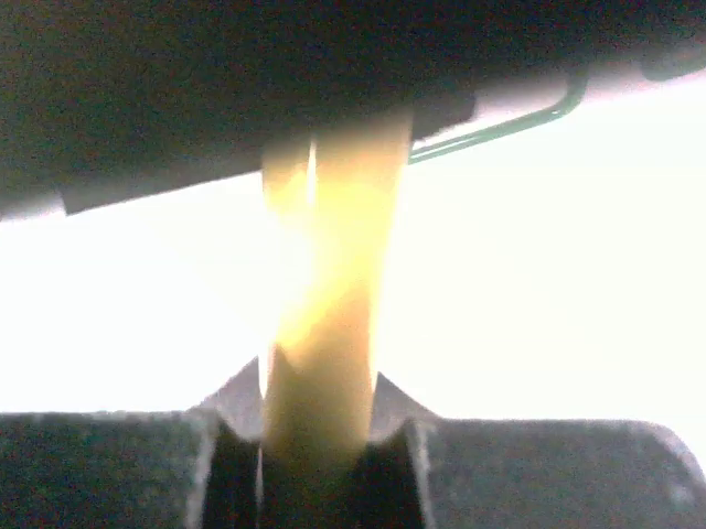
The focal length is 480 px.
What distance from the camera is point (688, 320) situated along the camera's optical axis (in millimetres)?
420

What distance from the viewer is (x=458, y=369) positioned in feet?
1.431

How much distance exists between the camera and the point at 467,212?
0.503m

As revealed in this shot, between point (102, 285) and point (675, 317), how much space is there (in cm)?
59.0

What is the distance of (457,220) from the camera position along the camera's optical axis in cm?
50.1

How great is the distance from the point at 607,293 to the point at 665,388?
0.088m

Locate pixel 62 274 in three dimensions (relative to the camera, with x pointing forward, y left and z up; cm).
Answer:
(56.8, 36.6, -1.3)

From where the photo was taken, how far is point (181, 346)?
1.629 ft

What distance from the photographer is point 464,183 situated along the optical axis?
51.3 centimetres

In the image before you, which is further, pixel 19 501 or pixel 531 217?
pixel 531 217

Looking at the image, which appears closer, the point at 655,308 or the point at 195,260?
the point at 655,308

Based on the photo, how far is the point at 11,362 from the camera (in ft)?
1.744

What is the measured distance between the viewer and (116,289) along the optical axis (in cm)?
54.6

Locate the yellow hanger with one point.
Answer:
[320, 331]

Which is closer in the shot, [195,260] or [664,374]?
[664,374]

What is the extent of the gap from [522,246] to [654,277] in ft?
0.369

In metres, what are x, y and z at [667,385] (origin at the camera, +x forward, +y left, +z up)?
(0.400, -0.252, -0.097)

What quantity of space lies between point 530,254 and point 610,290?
0.075m
